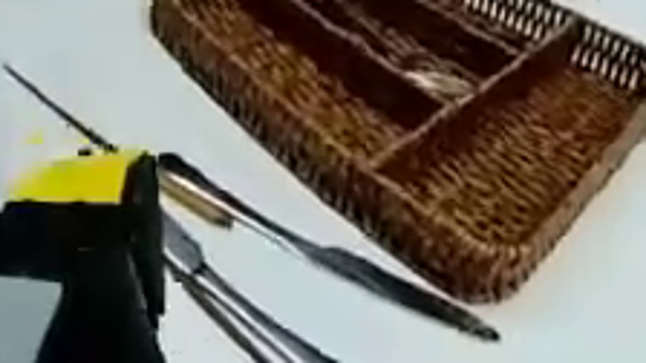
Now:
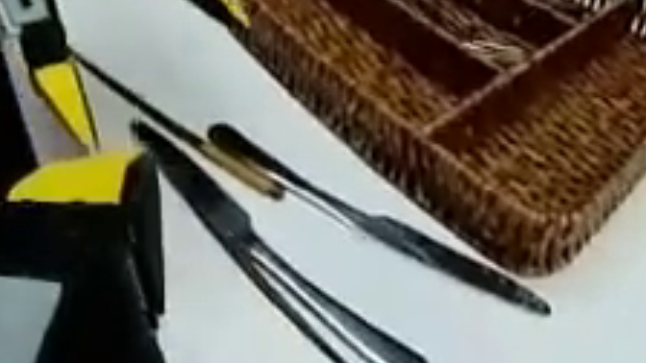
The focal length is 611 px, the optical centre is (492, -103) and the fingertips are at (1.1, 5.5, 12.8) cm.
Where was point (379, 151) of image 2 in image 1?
[325, 181]
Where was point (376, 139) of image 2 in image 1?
[322, 170]
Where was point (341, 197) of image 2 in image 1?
[290, 227]
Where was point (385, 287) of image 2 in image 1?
[336, 317]
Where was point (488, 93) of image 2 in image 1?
[434, 124]
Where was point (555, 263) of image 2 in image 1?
[502, 292]
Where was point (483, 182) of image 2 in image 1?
[429, 214]
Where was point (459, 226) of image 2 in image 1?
[408, 256]
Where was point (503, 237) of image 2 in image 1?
[451, 267]
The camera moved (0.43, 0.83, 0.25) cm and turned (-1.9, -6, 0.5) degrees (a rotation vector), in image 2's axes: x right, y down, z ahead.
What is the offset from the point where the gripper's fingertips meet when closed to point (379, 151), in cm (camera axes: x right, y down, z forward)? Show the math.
Match in image 1: (325, 181)
Lens distortion: too large to triangulate
Depth by eye ≈ 33.0 cm
Right of the camera ≈ -6.6 cm
Down from the camera ≈ 14.8 cm
Offset = (right, down, depth) - fingertips = (-6.6, 14.8, 33.0) - (1.1, 5.5, 12.8) = (-7.7, 9.3, 20.2) cm
Between the fingers? no
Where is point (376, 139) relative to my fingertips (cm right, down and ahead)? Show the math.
Match in image 1: (322, 170)
Lens distortion: too large to triangulate
Depth by eye ≈ 33.0 cm
Right of the camera ≈ -6.7 cm
Down from the camera ≈ 14.1 cm
Offset = (right, down, depth) - fingertips = (-6.7, 14.1, 33.0) - (1.1, 5.5, 12.8) = (-7.8, 8.6, 20.2) cm
Between the fingers? no
